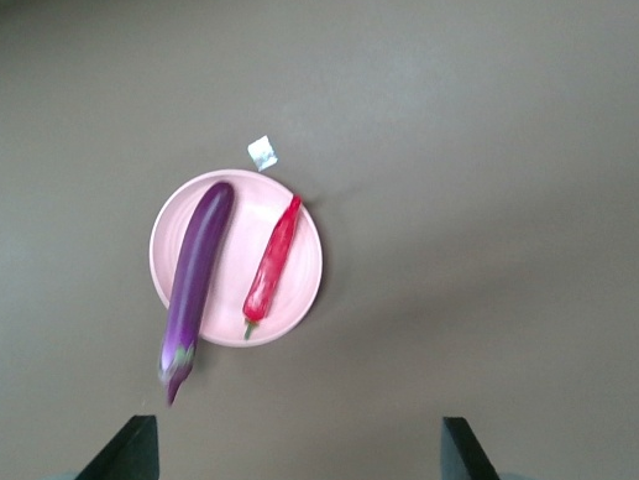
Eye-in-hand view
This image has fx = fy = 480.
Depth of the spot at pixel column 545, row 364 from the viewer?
0.525 m
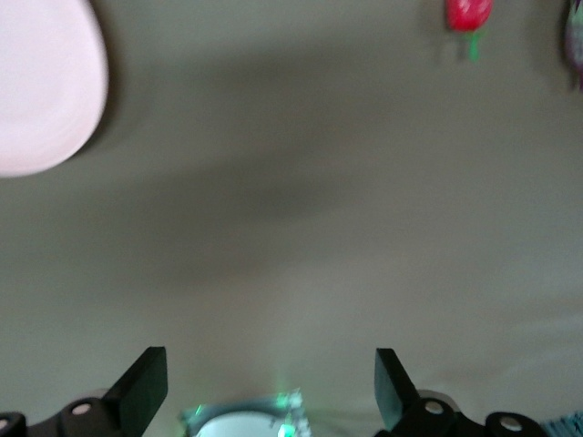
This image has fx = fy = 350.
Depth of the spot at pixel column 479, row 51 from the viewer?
0.303 m
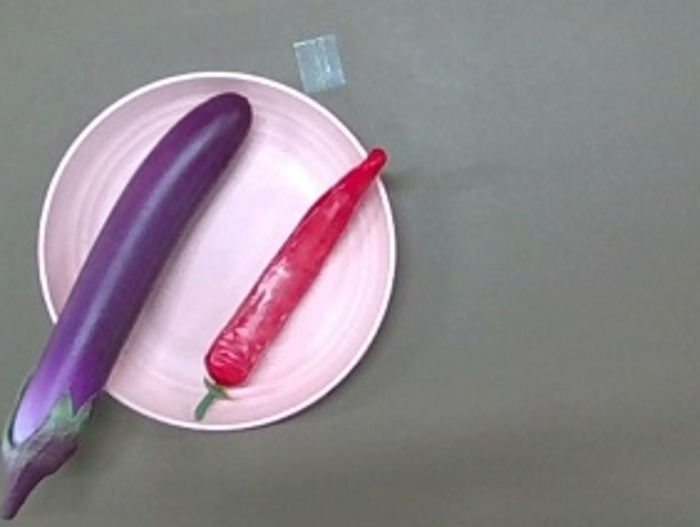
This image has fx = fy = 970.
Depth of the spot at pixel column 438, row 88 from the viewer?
0.547 m
